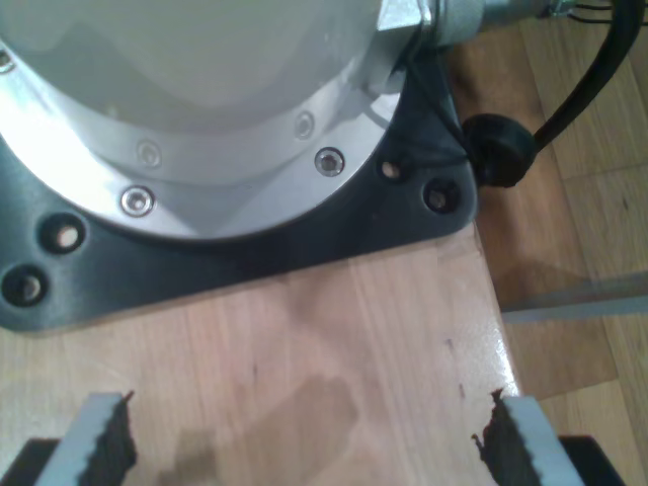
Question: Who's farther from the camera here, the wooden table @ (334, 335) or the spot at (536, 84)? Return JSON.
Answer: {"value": "spot at (536, 84)"}

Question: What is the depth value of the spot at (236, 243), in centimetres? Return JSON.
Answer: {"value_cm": 18.1}

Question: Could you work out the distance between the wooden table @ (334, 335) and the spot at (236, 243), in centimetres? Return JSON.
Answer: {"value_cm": 4.0}

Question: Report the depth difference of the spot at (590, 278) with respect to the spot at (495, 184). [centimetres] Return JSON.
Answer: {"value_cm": 83.1}

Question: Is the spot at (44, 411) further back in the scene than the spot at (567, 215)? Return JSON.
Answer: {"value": false}

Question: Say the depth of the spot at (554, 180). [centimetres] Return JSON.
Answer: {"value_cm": 104.8}

